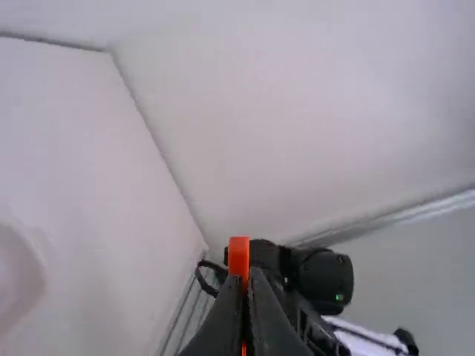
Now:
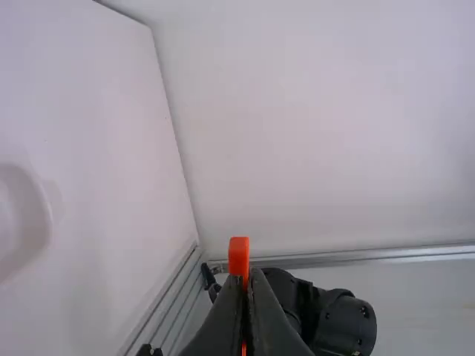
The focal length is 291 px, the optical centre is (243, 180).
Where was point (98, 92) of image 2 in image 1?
[67, 129]
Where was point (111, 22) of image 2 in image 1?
[65, 58]
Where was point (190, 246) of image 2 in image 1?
[199, 255]
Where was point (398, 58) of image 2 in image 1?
[355, 20]
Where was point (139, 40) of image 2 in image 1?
[99, 68]
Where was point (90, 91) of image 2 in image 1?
[58, 130]
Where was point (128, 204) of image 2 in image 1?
[123, 228]
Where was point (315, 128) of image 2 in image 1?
[291, 110]
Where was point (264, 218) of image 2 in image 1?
[264, 209]
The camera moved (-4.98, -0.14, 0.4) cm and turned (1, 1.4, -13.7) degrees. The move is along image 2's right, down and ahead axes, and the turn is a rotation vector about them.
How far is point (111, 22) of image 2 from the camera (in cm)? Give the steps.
Match in image 1: (65, 58)
Lens distortion: small
With the camera's turn undone = (65, 58) rotated by (-1, -1.4, 13.7) degrees = (90, 23)
Parallax in x = 90 - 111 = -21 px
Pixels from centre = 90 - 243 = -153 px
Depth = (focal length * move right - pixels from centre * move ahead) / parallax = (291 * (-4.98) - (-153) * 0.4) / (-21) = (-1449.18 - (-61.2)) / (-21) = -1387.98 / (-21) = 66.1 cm
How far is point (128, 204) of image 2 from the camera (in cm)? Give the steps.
Match in image 1: (123, 228)
Lens distortion: small
With the camera's turn undone = (123, 228) rotated by (-1, -1.4, 13.7) degrees = (106, 203)
Parallax in x = 106 - 128 = -22 px
Pixels from centre = 106 - 243 = -137 px
Depth = (focal length * move right - pixels from centre * move ahead) / parallax = (291 * (-4.98) - (-137) * 0.4) / (-22) = (-1449.18 - (-54.8)) / (-22) = -1394.38 / (-22) = 63.4 cm
